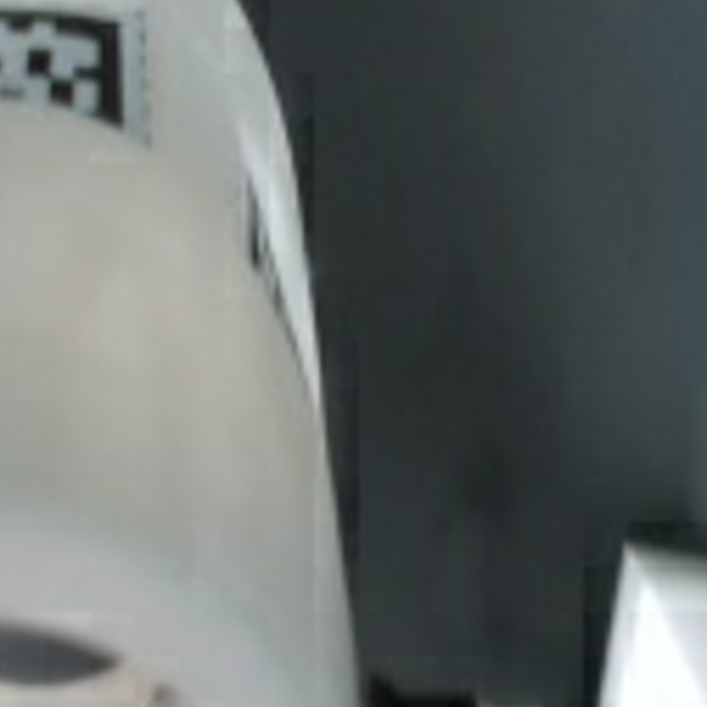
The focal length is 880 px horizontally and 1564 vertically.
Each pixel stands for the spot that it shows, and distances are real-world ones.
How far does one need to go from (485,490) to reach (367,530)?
0.035 metres

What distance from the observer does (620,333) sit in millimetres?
261

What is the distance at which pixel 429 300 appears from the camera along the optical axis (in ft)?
0.812

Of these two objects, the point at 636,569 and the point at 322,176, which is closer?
the point at 322,176

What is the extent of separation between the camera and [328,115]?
232mm

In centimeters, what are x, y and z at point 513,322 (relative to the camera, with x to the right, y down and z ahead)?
(4.5, -0.5, 25.4)

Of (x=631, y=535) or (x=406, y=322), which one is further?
(x=631, y=535)

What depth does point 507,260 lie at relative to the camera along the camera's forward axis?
25.0 centimetres

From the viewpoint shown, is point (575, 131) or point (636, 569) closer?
point (575, 131)

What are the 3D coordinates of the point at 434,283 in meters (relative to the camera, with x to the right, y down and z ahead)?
(0.022, -0.011, 0.247)

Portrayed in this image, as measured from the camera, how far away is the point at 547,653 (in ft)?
0.905

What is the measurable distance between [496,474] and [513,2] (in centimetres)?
7.6

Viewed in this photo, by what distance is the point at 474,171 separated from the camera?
0.797ft

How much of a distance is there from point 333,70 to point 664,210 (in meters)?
0.097

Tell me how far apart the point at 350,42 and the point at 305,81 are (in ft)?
0.043

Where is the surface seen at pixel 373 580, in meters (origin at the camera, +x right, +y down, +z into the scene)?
(0.006, 0.037, 0.260)

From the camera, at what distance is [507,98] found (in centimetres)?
24.1

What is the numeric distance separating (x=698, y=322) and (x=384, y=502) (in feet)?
0.311

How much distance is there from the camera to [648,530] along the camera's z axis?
10.82 inches

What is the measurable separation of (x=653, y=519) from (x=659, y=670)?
0.081 ft

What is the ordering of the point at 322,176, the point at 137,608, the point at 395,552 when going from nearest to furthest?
the point at 137,608 → the point at 322,176 → the point at 395,552

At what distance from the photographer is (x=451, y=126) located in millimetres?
239

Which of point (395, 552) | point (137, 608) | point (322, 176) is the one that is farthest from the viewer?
point (395, 552)
